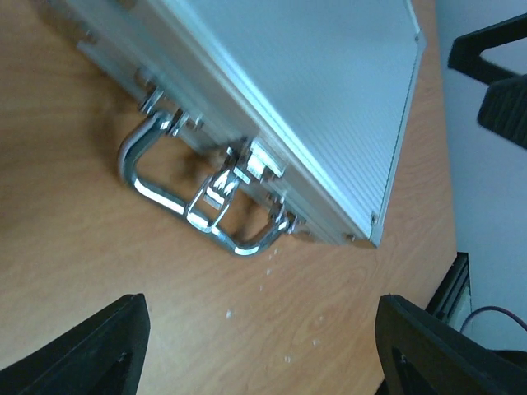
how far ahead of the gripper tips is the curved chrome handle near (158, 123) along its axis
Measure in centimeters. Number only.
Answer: 6.6
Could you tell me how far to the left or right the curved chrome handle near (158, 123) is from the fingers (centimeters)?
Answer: left: 4.5
